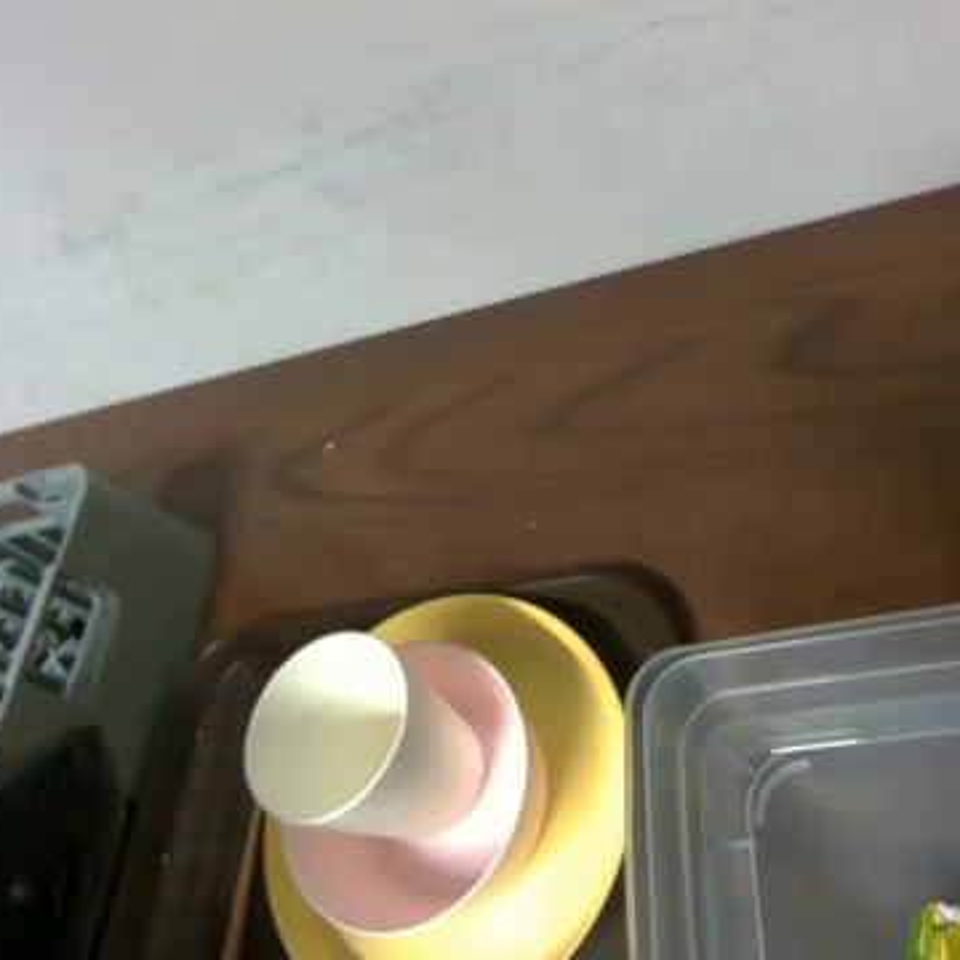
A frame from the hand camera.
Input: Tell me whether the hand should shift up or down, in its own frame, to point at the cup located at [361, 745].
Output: For pointing at the cup located at [361, 745], the required vertical shift in the gripper's frame is down.
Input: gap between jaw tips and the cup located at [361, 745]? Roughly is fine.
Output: Right now, the cup located at [361, 745] is 26 cm from the gripper tips.
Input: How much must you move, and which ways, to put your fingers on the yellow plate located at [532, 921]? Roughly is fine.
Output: The arm brings its fingertips to the yellow plate located at [532, 921] by translating the gripper 0 cm right, 23 cm down and 17 cm forward.
